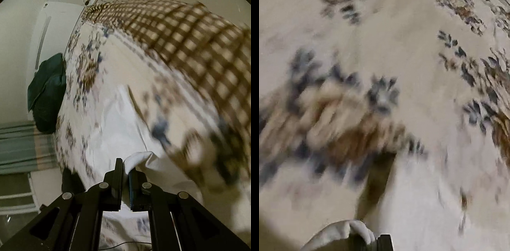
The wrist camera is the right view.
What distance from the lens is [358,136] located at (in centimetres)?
29.1

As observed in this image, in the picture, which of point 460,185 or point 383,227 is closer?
point 383,227

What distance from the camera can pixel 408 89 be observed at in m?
0.372

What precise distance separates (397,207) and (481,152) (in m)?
0.215

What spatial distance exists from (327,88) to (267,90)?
0.230 feet

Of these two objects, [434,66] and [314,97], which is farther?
[434,66]

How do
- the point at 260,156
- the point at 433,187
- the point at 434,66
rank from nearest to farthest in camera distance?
the point at 260,156 < the point at 433,187 < the point at 434,66

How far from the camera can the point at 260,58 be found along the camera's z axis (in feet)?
0.850

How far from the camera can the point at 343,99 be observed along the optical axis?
0.982ft

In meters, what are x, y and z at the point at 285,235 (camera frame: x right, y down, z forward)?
(-0.092, 0.099, 0.206)

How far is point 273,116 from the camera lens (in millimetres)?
244

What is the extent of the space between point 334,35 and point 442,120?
0.664 ft

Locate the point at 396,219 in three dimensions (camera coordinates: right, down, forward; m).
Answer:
(0.014, 0.100, 0.261)

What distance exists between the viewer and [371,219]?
25.1cm

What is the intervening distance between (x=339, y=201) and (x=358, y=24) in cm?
26.3

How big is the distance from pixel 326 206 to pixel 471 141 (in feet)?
0.889

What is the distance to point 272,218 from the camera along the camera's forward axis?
20.6 centimetres

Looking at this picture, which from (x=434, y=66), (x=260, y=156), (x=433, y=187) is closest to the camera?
(x=260, y=156)

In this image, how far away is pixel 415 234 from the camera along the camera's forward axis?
0.885 ft

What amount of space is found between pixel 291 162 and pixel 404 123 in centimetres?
16.1

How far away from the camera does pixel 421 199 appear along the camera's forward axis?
0.297 meters

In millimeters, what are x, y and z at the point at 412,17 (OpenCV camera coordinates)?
(56, -210, 461)
